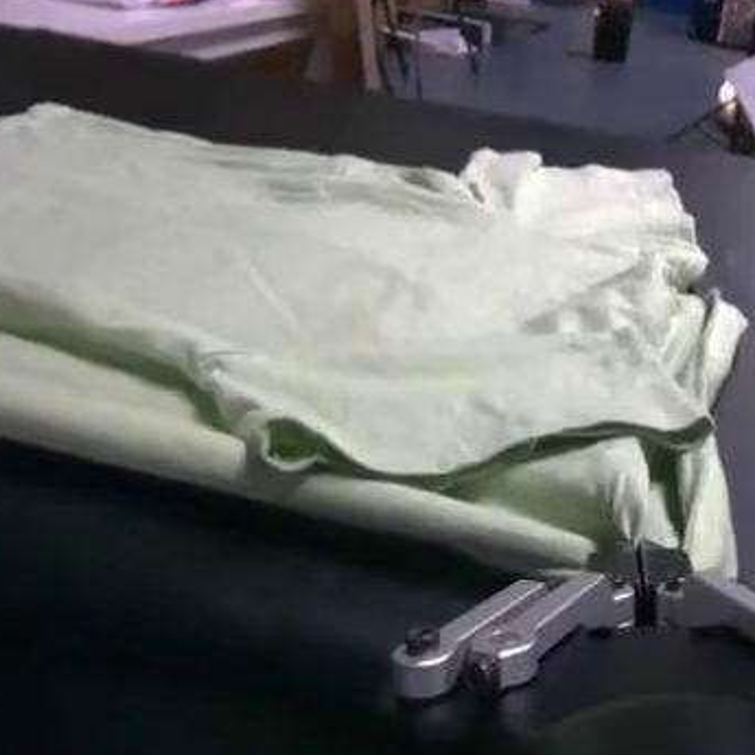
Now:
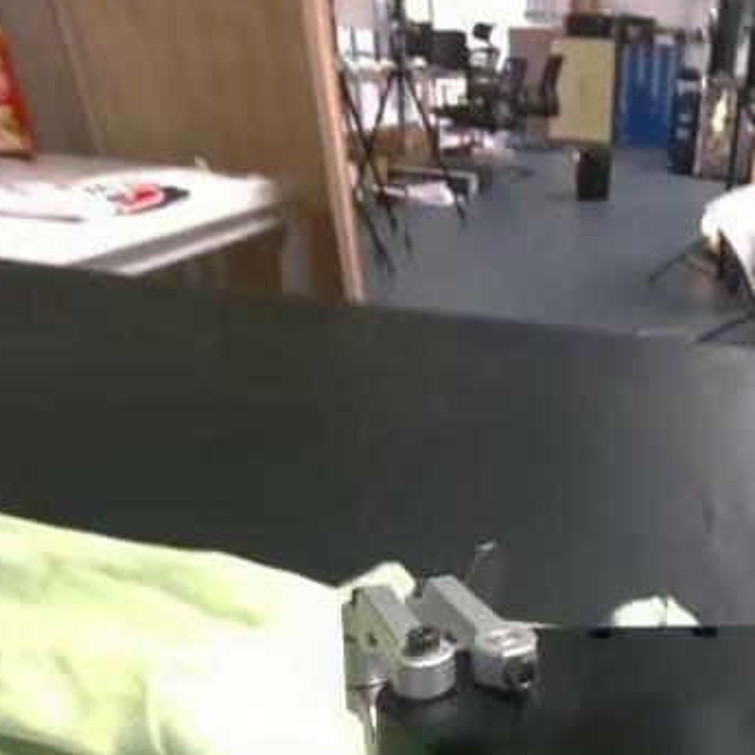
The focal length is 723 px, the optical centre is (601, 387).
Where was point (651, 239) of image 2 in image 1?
[666, 105]
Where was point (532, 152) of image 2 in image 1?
[550, 4]
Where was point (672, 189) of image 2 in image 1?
[692, 56]
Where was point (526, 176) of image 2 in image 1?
[542, 29]
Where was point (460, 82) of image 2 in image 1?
out of view
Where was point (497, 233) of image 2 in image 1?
[510, 86]
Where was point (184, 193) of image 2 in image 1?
out of view
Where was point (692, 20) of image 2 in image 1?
out of view
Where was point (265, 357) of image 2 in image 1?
[318, 126]
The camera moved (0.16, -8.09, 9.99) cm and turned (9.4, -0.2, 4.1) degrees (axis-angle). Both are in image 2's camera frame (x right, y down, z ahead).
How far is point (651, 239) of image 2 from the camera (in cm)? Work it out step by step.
In image 1: (666, 105)
Lens distortion: small
With the camera's turn undone = (666, 105) rotated by (-9.4, 0.2, -4.1) degrees = (650, 231)
Shift in y = 231 - 239 = -8 px, too small to triangulate
Depth by eye ≈ 424.8 cm
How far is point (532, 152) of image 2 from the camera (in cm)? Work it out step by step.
In image 1: (550, 4)
Lens distortion: small
With the camera's turn undone = (550, 4) rotated by (-9.4, 0.2, -4.1) degrees = (535, 149)
Shift in x = 535 - 532 = 3 px, too small to triangulate
Depth by eye ≈ 687.9 cm
